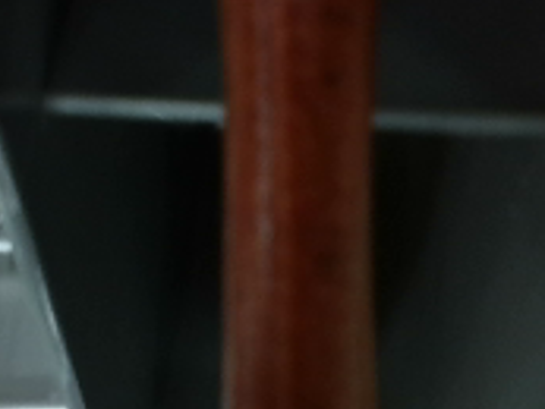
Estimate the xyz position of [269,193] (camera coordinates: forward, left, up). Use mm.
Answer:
(76, 0, 1)

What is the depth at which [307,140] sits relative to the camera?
0.076 meters

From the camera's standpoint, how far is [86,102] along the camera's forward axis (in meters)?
0.082

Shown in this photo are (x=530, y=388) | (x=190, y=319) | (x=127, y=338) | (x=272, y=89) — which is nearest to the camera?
(x=272, y=89)

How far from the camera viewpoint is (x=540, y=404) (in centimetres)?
10.7

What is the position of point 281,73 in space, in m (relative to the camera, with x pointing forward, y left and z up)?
(0.076, -0.001, 0.010)

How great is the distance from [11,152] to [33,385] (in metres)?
0.117

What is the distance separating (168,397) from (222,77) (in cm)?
10.3

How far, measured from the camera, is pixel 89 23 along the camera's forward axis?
8.6 cm

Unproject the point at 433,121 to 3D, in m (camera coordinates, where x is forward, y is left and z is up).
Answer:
(0.082, -0.013, 0.007)

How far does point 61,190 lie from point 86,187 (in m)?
0.011

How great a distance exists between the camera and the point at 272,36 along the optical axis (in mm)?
77

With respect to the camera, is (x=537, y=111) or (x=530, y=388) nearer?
(x=537, y=111)

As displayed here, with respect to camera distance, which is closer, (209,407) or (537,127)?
(537,127)

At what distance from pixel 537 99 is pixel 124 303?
0.214 feet

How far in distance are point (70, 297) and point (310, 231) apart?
0.033 meters

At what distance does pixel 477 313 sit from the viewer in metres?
0.128

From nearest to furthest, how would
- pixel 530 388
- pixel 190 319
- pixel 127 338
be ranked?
pixel 530 388 < pixel 127 338 < pixel 190 319

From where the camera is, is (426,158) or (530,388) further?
(426,158)

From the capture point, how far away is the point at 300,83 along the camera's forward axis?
0.076 metres

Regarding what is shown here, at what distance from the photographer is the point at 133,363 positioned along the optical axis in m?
0.138

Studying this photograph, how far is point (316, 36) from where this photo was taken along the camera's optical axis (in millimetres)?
77

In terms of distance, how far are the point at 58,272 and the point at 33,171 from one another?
0.046 feet
